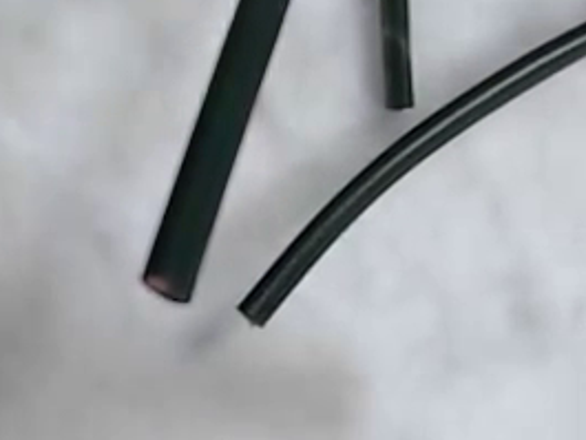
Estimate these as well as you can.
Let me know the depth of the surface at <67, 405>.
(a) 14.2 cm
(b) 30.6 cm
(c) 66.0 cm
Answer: a
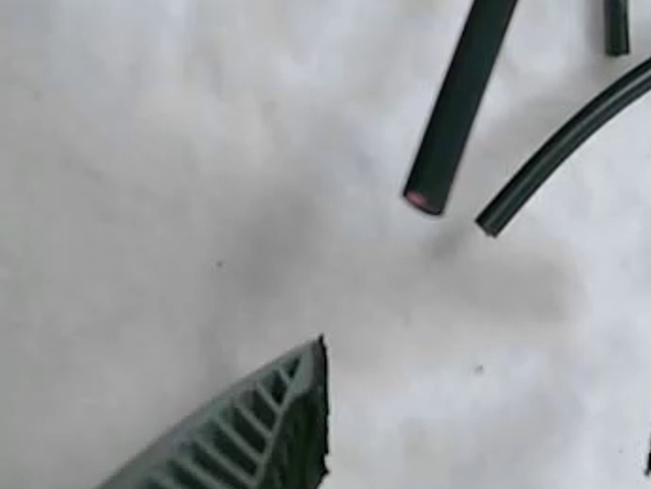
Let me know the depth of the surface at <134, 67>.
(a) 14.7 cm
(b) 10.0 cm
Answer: a
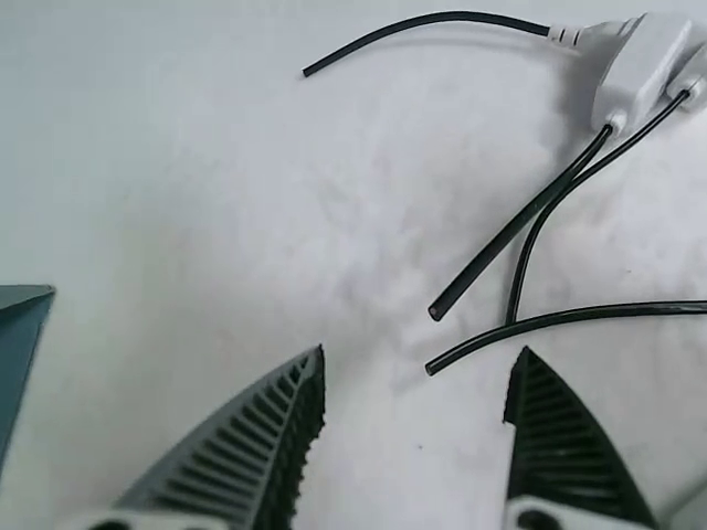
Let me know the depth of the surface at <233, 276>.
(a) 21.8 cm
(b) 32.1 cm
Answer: a
